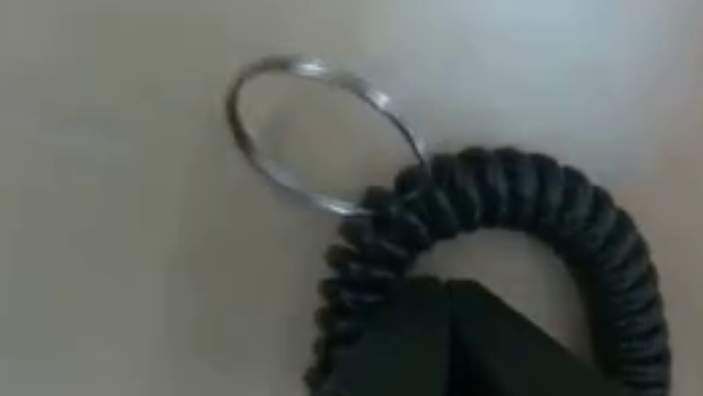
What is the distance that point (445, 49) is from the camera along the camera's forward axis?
0.344 ft

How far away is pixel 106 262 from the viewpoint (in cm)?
10.5

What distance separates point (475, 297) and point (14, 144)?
0.183 ft

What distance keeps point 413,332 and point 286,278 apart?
2.4 cm

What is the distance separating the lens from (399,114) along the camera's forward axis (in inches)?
4.16

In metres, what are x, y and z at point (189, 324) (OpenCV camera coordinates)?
(-0.020, 0.015, 0.108)

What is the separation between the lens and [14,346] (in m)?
0.105

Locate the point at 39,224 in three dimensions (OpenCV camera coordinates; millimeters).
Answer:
(-37, 3, 103)

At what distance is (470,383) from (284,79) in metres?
0.041

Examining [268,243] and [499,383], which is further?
[268,243]

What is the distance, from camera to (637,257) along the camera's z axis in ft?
0.353

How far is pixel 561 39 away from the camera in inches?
4.18

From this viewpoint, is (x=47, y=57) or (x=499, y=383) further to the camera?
(x=47, y=57)

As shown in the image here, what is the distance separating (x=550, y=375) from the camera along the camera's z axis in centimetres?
7.9

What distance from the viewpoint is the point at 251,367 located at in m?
0.110

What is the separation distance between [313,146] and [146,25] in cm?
2.4

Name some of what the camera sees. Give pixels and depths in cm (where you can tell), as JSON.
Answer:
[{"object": "black spring keychain", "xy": [531, 208], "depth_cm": 10.4}, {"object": "metal split ring", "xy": [300, 130]}]
